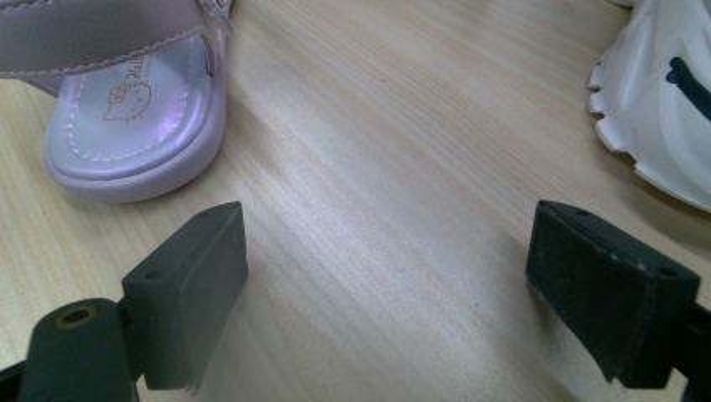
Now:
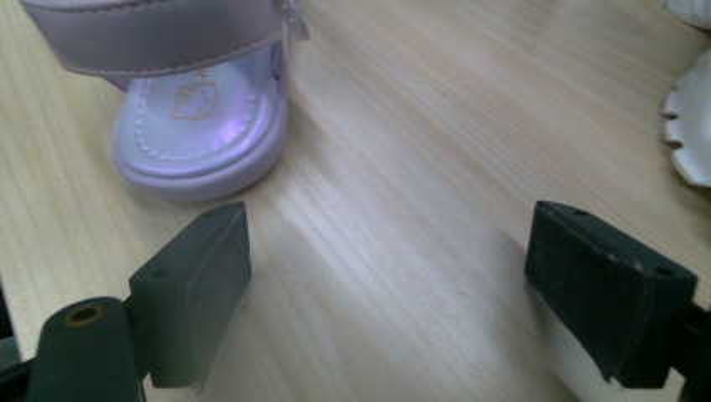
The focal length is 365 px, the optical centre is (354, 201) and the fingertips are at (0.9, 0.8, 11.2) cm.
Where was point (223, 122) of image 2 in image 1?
[156, 121]
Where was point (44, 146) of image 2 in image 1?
out of view
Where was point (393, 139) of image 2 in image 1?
[333, 128]
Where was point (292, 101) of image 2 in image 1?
[231, 96]
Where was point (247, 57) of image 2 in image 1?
[180, 56]
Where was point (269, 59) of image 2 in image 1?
[202, 57]
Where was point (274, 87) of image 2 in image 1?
[209, 84]
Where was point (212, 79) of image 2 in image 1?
[145, 79]
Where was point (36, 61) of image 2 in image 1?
out of view
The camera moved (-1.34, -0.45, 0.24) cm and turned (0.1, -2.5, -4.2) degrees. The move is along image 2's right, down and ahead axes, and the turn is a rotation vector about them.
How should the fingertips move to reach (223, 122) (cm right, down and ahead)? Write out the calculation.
Match in image 1: (156, 121)
Lens distortion: small
Corrected for the turn = (156, 121) rotated by (-0.1, 2.5, 4.2) degrees = (182, 110)
Shift in x = 182 - 223 = -41 px
Pixels from centre = 182 - 354 = -172 px
Depth = (focal length * move right - pixels from centre * move ahead) / shift = (365 * (-1.34) - (-172) * 0.24) / (-41) = (-489.1 - (-41.28)) / (-41) = -447.82 / (-41) = 10.9 cm
Right of the camera = (x - centre x) * depth / focal length = (223 - 354) * 10.9 / 365 = -3.9 cm
Down from the camera = (y - centre y) * depth / focal length = (122 - 201) * 10.9 / 365 = -2.4 cm
Offset = (right, down, depth) - fingertips = (-3.9, -2.4, 10.9) - (0.9, 0.8, 11.2) = (-4.8, -3.2, -0.3) cm
Would closing now pinch that exact spot? no
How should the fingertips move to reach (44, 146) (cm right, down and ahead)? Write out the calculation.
Match in image 1: out of view, so can't triangulate
Depth by eye ~ 12.5 cm
Right of the camera = (x - centre x) * depth / focal length = (44 - 354) * 12.5 / 365 = -10.6 cm
Down from the camera = (y - centre y) * depth / focal length = (146 - 201) * 12.5 / 365 = -1.9 cm
Offset = (right, down, depth) - fingertips = (-10.6, -1.9, 12.5) - (0.9, 0.8, 11.2) = (-11.5, -2.7, 1.3) cm
Would closing now pinch that exact spot? no
